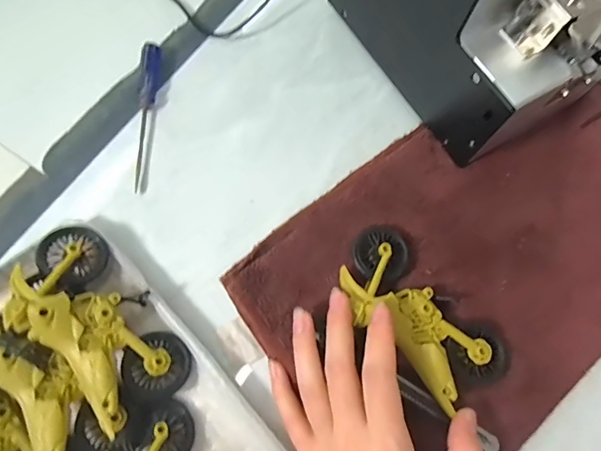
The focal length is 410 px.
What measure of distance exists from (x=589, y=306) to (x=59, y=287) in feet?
1.095

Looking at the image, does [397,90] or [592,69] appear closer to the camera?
[592,69]

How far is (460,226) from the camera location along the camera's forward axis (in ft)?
0.954

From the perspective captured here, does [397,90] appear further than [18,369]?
Yes

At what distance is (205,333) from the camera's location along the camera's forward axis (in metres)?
0.266

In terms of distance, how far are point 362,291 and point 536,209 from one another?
0.487 ft

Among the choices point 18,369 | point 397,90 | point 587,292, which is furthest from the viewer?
point 397,90

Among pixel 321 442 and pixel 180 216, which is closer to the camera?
pixel 321 442

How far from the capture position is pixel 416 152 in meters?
0.299

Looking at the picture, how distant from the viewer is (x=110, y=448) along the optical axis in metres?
0.230

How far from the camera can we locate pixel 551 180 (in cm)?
30.5

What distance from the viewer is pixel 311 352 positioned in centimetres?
23.9

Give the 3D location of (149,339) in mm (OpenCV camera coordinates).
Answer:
(-91, 68, 247)

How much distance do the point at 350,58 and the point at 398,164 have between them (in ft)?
0.348

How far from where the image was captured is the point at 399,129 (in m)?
0.317

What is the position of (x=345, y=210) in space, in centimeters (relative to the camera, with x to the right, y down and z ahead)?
(3.1, -1.0, 28.2)

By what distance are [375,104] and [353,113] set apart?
1.9 centimetres

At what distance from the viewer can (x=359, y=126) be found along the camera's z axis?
1.050ft

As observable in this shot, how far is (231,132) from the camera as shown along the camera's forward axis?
1.035ft

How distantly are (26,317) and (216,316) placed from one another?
0.105 metres

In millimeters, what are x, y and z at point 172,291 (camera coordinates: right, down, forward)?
(-83, 43, 267)

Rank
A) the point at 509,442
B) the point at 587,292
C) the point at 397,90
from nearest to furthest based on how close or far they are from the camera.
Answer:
the point at 509,442 < the point at 587,292 < the point at 397,90

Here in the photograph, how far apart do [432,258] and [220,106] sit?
0.194 m
